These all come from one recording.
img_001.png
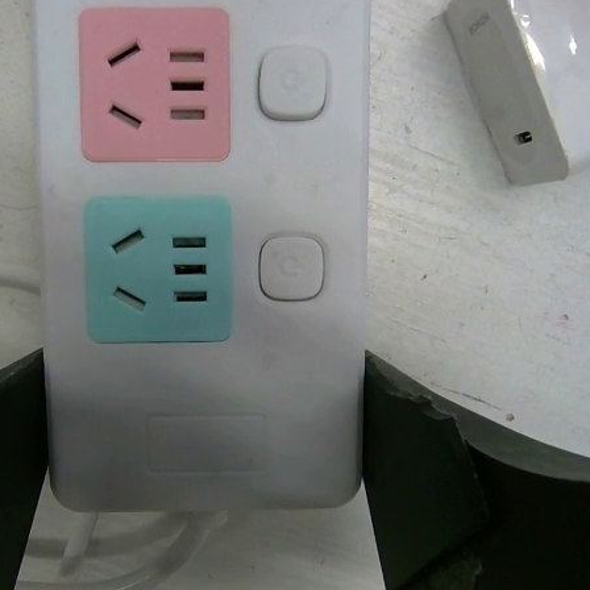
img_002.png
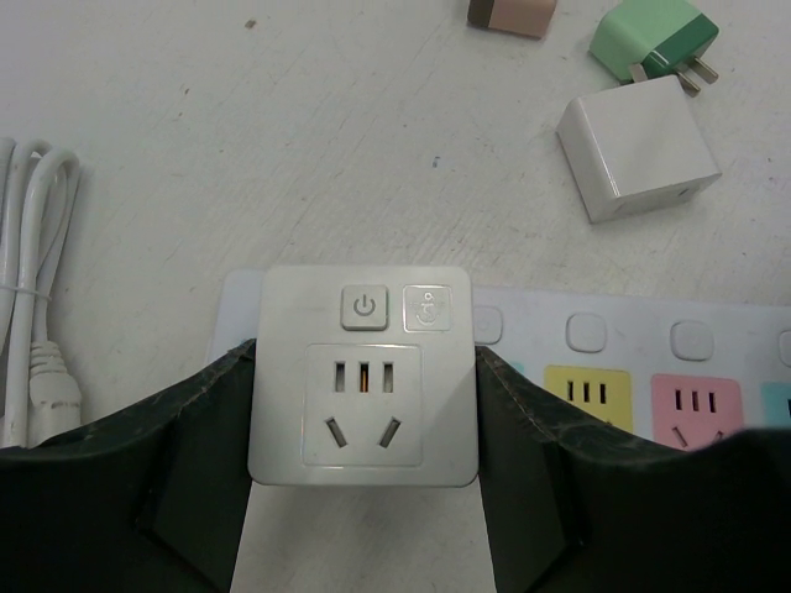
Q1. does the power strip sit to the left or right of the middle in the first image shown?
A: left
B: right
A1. A

